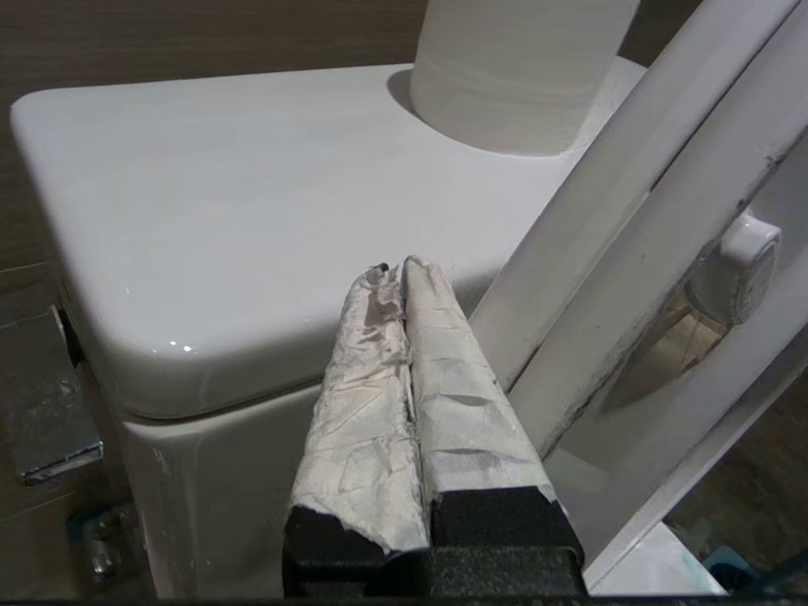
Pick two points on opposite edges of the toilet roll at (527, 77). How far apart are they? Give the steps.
Actual size ≈ 9.2 cm
Edges: (411, 77), (603, 77)
Apparent size = 603 - 411 = 192 px
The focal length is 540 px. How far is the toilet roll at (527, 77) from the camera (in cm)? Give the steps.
Depth = focal length × actual size / apparent size = 540 × 9.2 / 192 = 25.9 cm
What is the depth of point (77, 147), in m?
0.217
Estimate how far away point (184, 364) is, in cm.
15.0
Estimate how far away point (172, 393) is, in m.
0.153
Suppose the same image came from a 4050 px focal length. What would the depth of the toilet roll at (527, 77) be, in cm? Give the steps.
Depth = focal length × actual size / apparent size = 4050 × 9.2 / 192 = 194.1 cm
